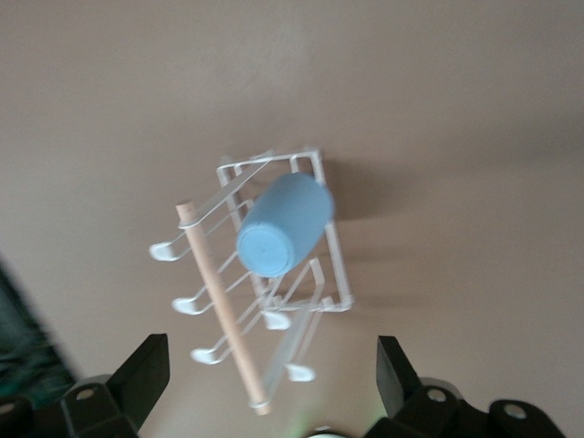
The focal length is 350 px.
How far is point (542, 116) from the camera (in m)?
0.329
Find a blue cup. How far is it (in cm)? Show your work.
Position in the image: (283, 227)
Opposite edges: (254, 205), (314, 245)
Apparent span = sqrt((314 - 254)^2 + (245 - 205)^2) = 72 px
Real span ≈ 6.4 cm
Distance from the camera = focal length * real span / apparent span = 350 * 6.4 / 72 = 31.1 cm
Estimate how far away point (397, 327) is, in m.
0.495
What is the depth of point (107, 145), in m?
0.512
